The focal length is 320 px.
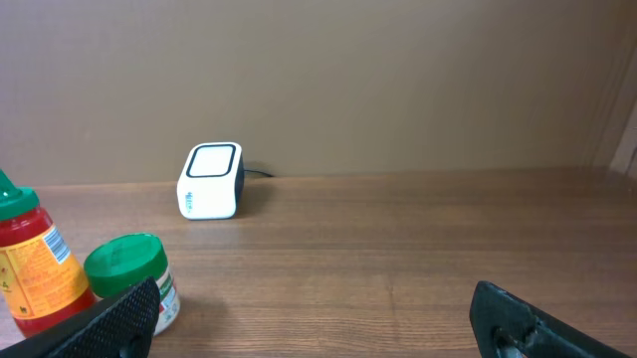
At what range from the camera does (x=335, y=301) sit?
1.125 ft

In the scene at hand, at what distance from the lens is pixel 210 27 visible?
535mm

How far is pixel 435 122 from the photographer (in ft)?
1.97

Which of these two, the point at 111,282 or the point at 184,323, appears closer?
the point at 111,282

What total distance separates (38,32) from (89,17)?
0.10m

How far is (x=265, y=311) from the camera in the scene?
0.33 meters

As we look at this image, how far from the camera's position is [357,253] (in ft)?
1.36

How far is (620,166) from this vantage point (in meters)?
0.61

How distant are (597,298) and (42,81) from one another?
877 mm

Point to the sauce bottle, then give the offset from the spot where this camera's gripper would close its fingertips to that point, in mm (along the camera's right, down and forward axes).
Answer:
(25, 263), offset (-238, 35, 168)

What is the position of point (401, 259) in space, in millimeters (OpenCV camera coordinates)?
(107, 101, 402)

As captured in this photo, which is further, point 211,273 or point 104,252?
point 211,273

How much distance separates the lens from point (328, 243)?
17.29 inches

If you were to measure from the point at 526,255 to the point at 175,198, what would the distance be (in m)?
0.55

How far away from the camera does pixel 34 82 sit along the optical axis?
1.898 ft

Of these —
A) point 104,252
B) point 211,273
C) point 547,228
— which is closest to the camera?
point 104,252

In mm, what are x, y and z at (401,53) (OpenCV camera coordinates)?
(147, -212, 548)

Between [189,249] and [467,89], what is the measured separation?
527 mm
